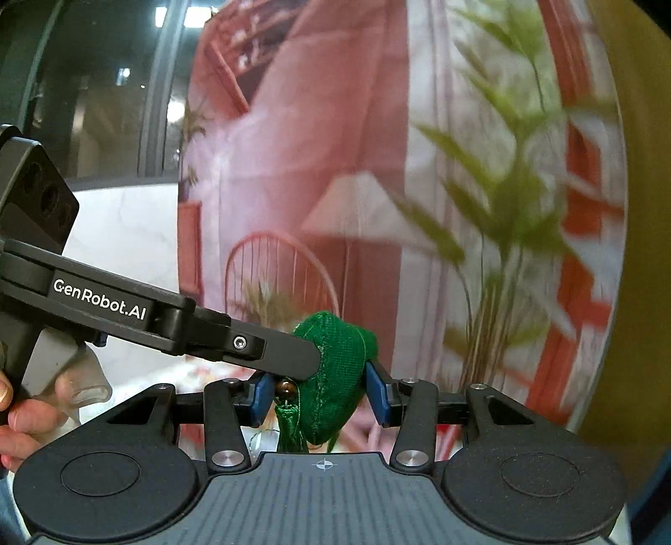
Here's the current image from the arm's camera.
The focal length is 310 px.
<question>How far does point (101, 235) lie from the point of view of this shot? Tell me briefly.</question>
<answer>The camera sees point (101, 235) at a depth of 100.6 centimetres.</answer>
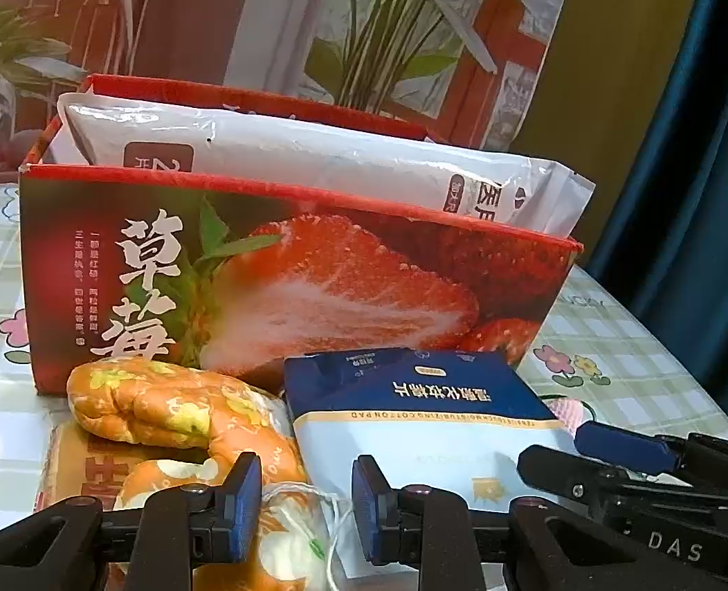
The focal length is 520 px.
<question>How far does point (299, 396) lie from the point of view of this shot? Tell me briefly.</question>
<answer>The camera sees point (299, 396) at a depth of 22.6 centimetres.</answer>
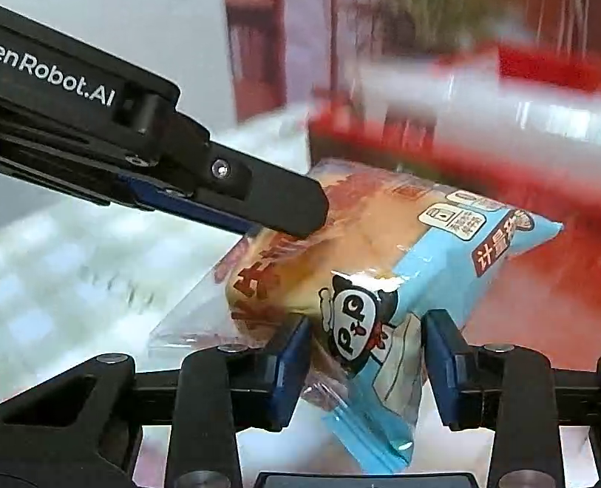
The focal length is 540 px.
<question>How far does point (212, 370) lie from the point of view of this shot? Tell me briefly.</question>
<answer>The camera sees point (212, 370) at a depth of 9.1 centimetres.</answer>
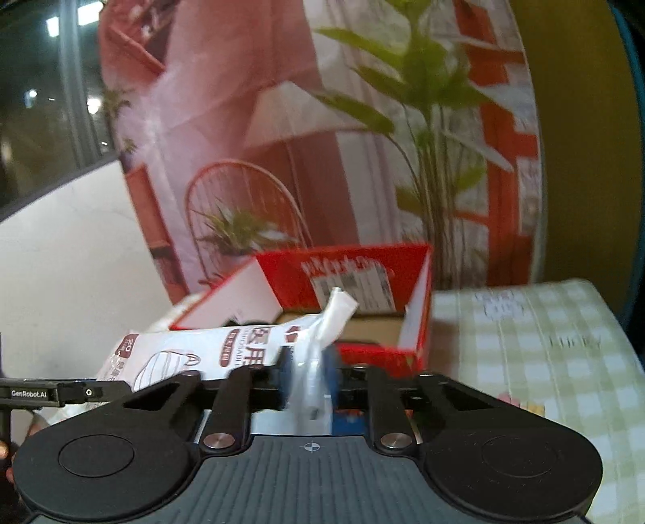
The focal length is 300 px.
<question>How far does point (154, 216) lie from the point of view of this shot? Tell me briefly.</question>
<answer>The camera sees point (154, 216) at a depth of 95.3 centimetres.</answer>
